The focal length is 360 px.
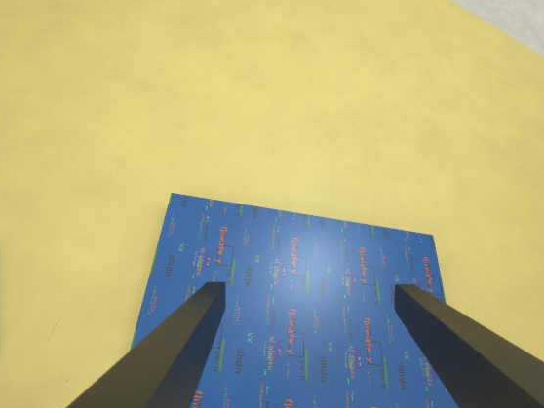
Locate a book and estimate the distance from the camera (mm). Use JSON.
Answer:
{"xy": [299, 317], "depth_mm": 249}

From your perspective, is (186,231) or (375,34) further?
(375,34)

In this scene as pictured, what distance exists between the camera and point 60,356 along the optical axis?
22.8 cm

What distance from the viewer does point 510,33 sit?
220.7 cm

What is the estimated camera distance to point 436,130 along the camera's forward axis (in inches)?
15.89

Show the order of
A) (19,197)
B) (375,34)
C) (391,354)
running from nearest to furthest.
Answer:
(391,354) < (19,197) < (375,34)

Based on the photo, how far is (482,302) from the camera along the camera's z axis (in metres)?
0.305

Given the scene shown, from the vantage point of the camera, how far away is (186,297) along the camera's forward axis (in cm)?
24.1

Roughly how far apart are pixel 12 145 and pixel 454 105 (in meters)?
0.456

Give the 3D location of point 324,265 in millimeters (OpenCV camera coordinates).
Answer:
(39, 46, 272)

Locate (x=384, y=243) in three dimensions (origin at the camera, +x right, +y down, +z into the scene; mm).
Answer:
(90, 32, 292)

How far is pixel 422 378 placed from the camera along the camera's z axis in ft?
0.805

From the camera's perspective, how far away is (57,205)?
0.275 m

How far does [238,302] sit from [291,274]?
4.4cm

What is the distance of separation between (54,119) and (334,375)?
0.988 feet

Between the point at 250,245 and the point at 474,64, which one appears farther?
the point at 474,64

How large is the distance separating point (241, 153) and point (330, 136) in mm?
95

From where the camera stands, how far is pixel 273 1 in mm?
470
